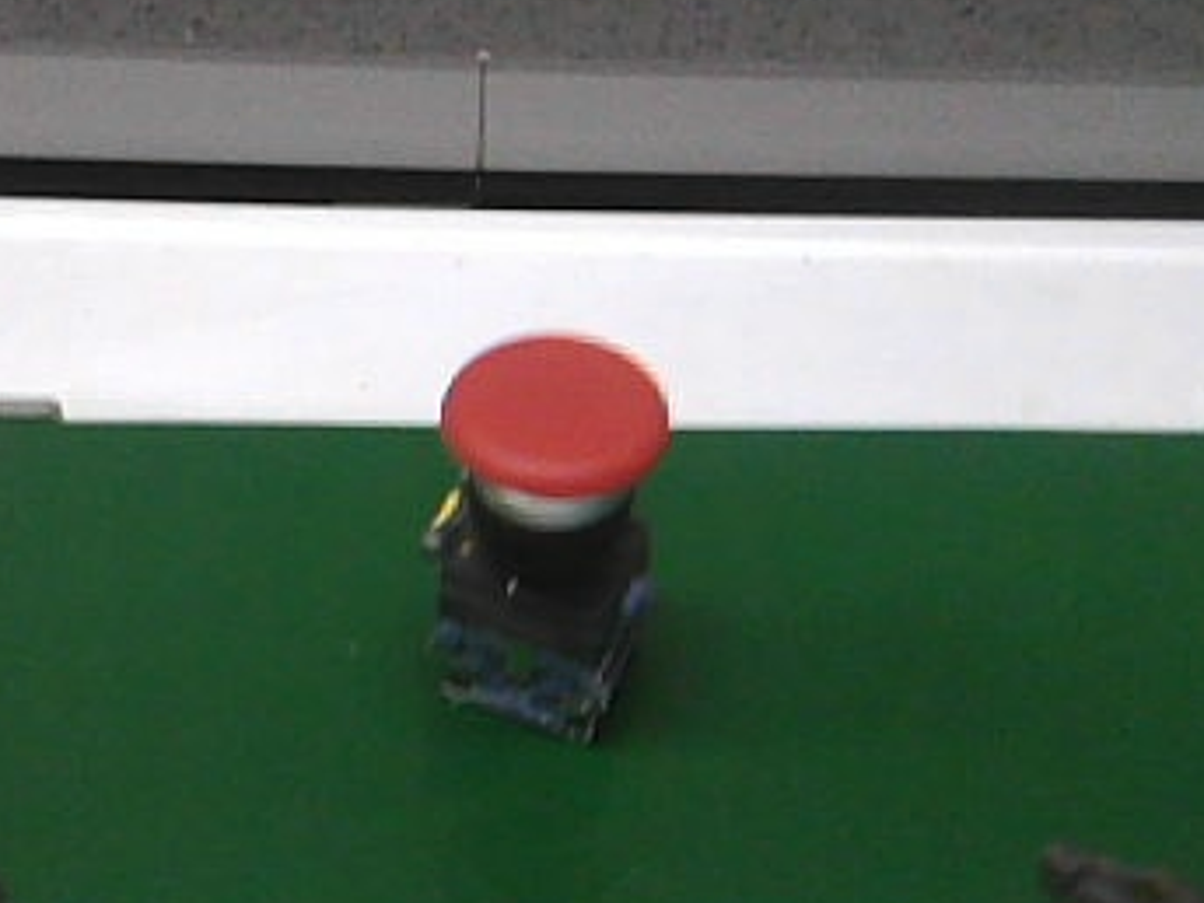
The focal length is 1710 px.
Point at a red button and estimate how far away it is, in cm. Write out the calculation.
Location: (554, 411)
Endpoints: (442, 416), (666, 416)
Apparent size = 666 - 442 = 224 px
Physical size ≈ 3.7 cm
Depth = focal length × physical size / apparent size = 1710 × 3.7 / 224 = 28.2 cm
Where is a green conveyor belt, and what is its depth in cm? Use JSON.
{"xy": [110, 670], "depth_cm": 33.6}
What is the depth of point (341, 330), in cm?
50.4
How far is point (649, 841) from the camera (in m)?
0.31
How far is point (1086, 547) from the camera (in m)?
0.37
